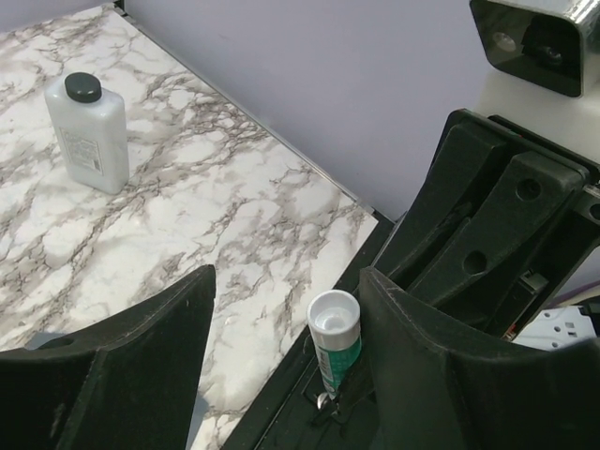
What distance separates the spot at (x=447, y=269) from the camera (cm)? 14.6 centimetres.
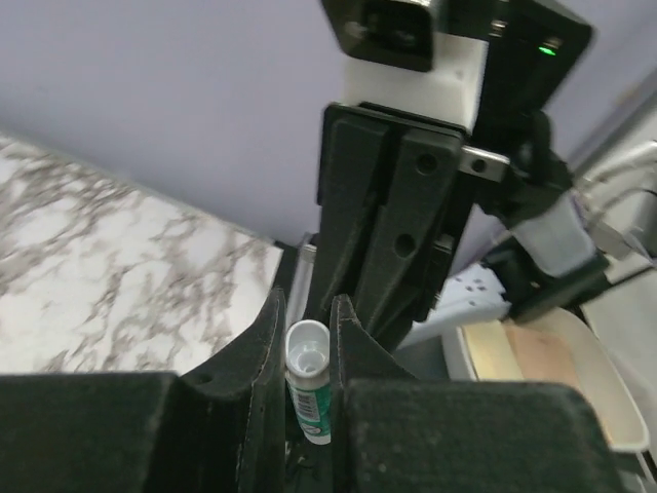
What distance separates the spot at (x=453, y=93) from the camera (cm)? 15.9 centimetres.
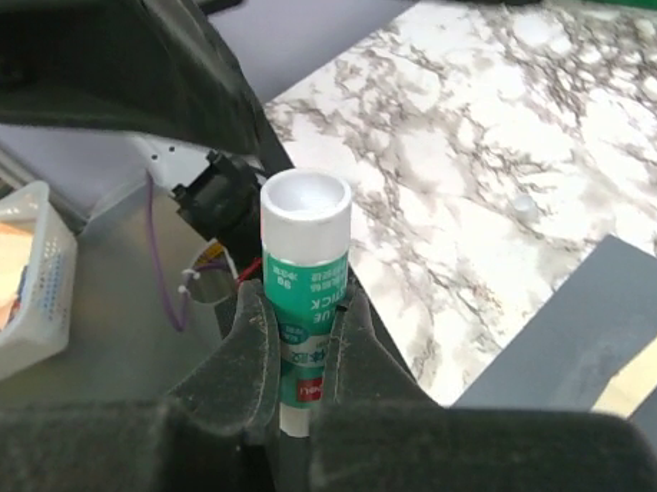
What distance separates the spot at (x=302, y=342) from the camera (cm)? 10.8 centimetres.
